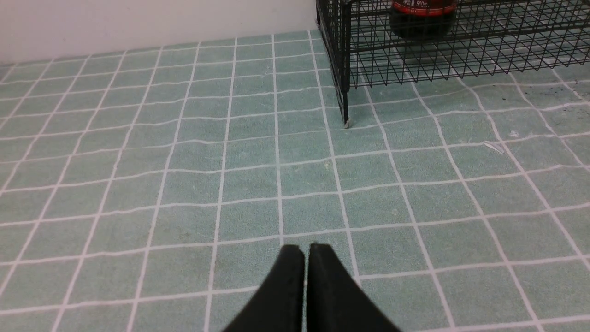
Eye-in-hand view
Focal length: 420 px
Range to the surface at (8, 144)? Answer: 395 millimetres
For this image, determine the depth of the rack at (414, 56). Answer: 477 millimetres
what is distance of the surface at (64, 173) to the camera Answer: 358 millimetres
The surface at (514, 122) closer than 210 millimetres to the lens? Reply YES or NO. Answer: NO
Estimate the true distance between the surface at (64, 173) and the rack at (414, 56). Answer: 378 millimetres
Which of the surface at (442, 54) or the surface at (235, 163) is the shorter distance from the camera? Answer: The surface at (235, 163)
